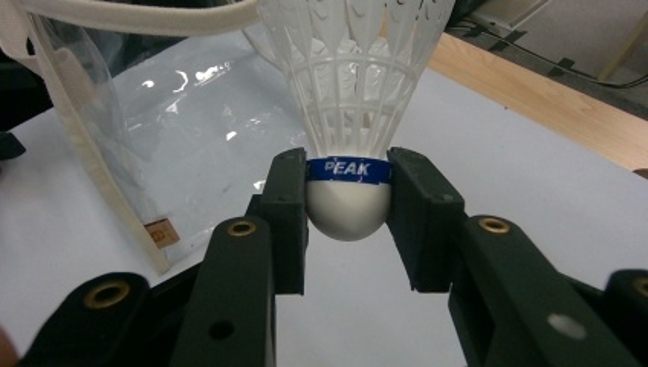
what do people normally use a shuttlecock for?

It's hit back and forth with rackets in badminton.

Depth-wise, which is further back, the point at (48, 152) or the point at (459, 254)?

The point at (48, 152)

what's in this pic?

A black two-jaw gripper is holding a white shuttlecock over a white surface, with a clear plastic bag with cream trim lying to the left.

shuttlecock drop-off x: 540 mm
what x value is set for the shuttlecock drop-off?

It's set to 540 mm.

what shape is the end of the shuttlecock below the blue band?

It's rounded, like a dome.

